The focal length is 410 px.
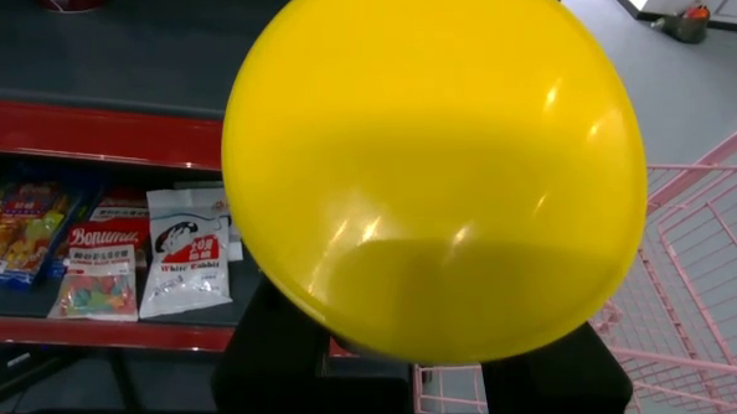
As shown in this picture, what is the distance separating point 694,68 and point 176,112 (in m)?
3.488

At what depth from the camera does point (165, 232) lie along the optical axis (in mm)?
678

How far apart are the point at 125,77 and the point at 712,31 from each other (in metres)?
4.186

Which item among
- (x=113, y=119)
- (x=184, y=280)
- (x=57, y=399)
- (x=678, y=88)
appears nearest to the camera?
(x=113, y=119)

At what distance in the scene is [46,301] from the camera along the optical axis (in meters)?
0.625

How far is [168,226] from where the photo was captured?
68.3 cm

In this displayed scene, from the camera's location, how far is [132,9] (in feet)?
1.399

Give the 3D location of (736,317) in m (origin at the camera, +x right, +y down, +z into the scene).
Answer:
(1.253, 0.378, 1.394)

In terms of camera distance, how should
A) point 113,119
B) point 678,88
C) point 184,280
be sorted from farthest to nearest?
point 678,88
point 184,280
point 113,119

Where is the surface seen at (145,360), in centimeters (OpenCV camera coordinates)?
(-53.5, 36.8, 96.4)

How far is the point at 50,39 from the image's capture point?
1.209ft

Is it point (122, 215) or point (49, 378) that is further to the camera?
point (49, 378)

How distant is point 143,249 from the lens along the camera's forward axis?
670 millimetres

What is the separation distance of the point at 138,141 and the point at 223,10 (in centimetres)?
21.7

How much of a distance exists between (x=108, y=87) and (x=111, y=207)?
48.1 centimetres

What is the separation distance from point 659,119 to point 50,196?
2.799 m

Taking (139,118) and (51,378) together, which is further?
(51,378)

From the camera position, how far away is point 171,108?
319 millimetres

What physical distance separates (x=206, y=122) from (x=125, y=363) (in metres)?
0.894

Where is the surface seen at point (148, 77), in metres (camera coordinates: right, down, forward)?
(-0.191, -0.112, 0.345)

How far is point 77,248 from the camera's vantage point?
2.135ft

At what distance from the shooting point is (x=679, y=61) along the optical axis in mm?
2772

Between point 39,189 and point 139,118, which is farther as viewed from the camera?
point 39,189
